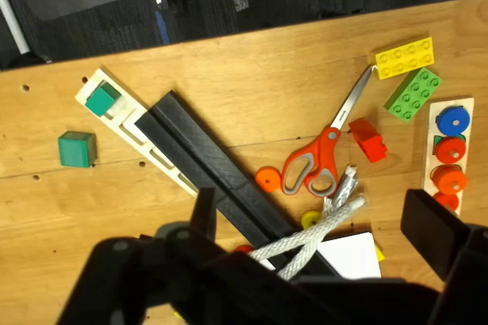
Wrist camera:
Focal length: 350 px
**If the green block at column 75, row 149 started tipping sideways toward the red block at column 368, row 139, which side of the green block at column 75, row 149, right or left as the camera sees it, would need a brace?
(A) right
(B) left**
(A)

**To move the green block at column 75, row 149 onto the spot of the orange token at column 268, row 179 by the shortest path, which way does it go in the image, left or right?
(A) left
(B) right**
(B)

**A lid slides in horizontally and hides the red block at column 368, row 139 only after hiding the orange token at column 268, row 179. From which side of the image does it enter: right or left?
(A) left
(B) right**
(A)

